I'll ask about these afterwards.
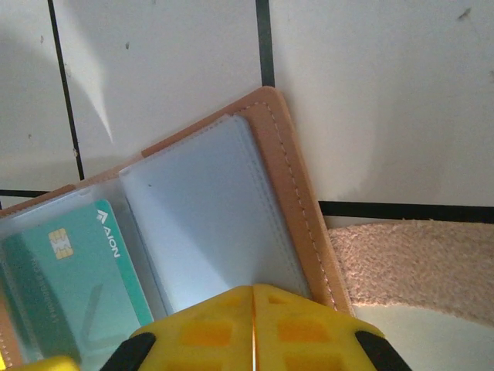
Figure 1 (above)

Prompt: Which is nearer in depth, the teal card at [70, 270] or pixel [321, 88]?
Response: pixel [321, 88]

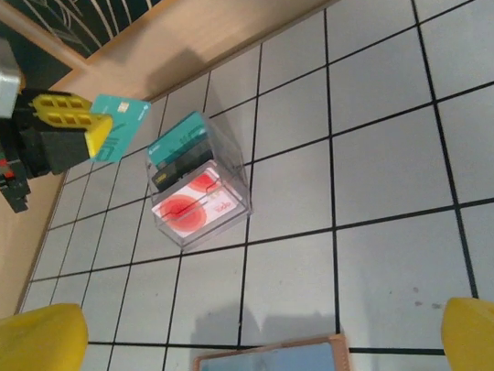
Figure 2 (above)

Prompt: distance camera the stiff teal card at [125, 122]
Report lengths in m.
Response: about 0.349 m

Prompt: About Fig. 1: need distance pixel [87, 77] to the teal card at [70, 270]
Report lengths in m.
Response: about 0.078 m

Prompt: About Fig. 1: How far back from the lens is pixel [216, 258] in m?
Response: about 0.098 m

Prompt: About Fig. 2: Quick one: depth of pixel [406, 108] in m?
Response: about 0.327 m

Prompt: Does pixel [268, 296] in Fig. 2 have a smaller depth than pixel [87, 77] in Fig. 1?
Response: no

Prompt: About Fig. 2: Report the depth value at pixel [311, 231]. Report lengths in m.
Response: about 0.336 m

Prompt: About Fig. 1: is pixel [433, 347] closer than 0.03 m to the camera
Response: no

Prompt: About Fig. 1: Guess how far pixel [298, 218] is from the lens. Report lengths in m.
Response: about 0.084 m

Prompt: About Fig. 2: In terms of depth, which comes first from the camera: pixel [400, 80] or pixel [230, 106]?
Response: pixel [400, 80]

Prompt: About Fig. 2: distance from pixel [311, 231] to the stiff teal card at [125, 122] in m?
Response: about 0.205 m

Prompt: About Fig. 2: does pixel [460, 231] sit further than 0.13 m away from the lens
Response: yes

